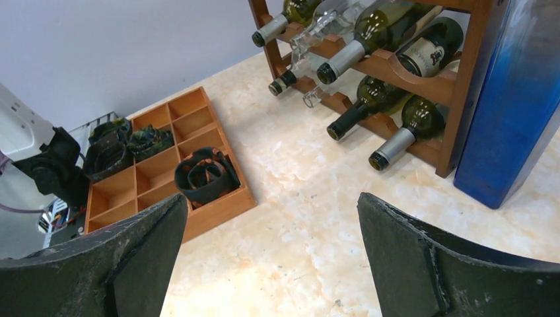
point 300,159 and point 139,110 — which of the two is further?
point 139,110

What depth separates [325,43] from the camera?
17.30 inches

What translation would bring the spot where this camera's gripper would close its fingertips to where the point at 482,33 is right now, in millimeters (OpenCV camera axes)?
(182, -133, 100)

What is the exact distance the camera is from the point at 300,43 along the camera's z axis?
461mm

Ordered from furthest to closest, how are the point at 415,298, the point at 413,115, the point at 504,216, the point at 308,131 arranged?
the point at 308,131
the point at 413,115
the point at 504,216
the point at 415,298

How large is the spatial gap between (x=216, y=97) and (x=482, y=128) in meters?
0.560

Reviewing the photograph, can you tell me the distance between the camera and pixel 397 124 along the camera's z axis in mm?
450

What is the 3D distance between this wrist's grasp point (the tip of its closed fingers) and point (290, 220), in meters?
0.280

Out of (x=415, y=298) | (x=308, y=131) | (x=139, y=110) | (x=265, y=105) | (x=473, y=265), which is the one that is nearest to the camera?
(x=473, y=265)

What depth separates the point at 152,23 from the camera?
0.690 m

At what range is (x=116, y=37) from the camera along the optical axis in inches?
26.75

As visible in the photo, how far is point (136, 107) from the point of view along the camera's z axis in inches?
31.54

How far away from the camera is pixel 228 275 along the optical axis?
0.388 m

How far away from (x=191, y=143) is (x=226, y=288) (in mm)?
272

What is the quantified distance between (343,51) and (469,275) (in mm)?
374

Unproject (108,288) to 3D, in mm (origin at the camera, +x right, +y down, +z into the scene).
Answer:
(-48, 36, 79)

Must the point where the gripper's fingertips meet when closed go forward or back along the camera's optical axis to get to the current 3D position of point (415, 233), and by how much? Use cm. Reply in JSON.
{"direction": "back", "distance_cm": 5.7}

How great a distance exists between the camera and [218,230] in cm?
44.2

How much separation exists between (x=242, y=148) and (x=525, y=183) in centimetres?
43.6

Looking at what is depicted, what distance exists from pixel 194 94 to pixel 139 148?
0.641 feet

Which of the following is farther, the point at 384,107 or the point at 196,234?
the point at 384,107

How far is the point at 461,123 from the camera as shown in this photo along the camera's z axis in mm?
324

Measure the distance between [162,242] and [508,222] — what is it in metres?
0.396

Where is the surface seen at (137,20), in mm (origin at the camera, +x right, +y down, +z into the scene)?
(-340, -334, 673)

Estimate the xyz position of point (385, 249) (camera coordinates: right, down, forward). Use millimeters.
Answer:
(41, 35, 112)

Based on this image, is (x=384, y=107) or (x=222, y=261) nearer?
(x=222, y=261)

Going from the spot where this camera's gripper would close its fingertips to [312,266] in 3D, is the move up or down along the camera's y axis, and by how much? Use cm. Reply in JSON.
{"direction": "down", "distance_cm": 11.6}
